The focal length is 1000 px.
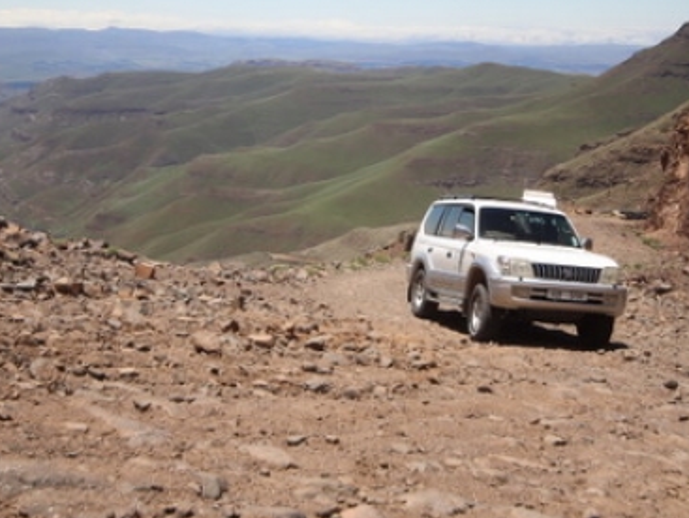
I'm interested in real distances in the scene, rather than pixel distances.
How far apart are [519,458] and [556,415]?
1726 millimetres

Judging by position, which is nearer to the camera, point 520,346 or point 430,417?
point 430,417

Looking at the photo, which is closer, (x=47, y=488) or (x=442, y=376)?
(x=47, y=488)

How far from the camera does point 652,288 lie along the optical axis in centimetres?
2011

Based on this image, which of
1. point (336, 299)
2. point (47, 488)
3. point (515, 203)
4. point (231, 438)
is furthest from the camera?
point (336, 299)

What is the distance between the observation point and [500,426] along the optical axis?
8585mm

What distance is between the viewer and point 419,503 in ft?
20.8

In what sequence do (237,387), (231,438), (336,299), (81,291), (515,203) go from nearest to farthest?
(231,438), (237,387), (81,291), (515,203), (336,299)

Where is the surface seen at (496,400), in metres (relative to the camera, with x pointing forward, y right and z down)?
(9.70, 1.47, 1.37)

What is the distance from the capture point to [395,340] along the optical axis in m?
12.7

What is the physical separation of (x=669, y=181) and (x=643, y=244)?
4844 millimetres

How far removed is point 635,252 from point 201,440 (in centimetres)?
2211

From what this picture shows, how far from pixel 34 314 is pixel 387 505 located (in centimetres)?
582

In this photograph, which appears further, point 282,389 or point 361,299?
point 361,299

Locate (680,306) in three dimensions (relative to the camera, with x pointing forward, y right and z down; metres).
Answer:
(18.37, 6.19, 0.88)

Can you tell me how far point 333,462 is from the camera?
7100 mm

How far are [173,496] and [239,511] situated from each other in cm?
41

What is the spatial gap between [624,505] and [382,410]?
2.72 metres

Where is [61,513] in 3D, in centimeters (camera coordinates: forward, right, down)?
(541, -152, 136)

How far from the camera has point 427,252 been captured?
16.3m

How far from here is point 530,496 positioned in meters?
6.67

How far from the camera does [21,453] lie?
6.26 metres

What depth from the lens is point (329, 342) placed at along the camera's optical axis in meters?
11.7
